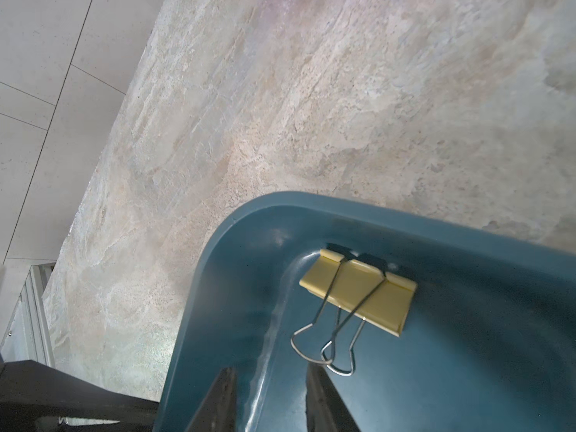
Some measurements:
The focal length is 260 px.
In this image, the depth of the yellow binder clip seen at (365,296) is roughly 5.0 in.
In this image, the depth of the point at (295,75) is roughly 7.5 in.
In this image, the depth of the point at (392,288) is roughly 5.0 in.
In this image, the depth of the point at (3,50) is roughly 12.1 in.
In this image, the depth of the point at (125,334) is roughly 10.4 in.
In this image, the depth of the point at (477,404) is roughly 4.4 in.
